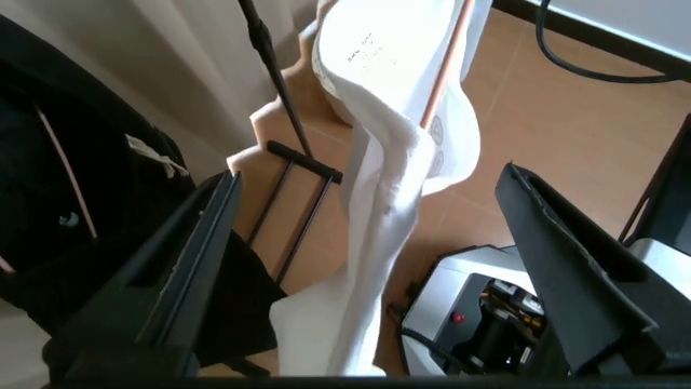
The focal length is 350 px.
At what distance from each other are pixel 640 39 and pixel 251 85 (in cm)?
139.6

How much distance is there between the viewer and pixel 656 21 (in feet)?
3.860

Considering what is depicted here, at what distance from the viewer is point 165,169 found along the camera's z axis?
484mm

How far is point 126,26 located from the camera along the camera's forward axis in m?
0.626

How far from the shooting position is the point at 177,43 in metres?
0.747

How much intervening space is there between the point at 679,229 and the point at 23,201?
0.710m

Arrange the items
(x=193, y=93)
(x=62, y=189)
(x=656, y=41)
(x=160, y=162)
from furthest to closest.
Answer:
(x=656, y=41) > (x=193, y=93) > (x=160, y=162) > (x=62, y=189)

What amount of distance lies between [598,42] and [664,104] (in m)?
0.338

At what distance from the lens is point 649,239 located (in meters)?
0.422

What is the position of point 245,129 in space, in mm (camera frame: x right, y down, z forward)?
(-343, -231, 1234)

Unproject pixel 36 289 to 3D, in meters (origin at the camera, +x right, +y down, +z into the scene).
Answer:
(-0.214, 0.066, 0.242)

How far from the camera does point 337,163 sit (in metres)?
1.365

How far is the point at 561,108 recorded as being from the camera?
52.99 inches

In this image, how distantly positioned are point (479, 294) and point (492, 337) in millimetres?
141

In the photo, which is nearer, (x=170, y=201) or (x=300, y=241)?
(x=170, y=201)

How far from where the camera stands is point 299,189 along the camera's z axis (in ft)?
4.425

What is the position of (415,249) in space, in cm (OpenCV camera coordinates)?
(26.7, 20.1, 129.0)

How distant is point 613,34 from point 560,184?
0.587 m

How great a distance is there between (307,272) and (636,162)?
1287 mm

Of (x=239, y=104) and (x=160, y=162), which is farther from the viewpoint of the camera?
(x=239, y=104)

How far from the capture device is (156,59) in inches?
28.54

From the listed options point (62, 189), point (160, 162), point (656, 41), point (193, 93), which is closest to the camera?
point (62, 189)
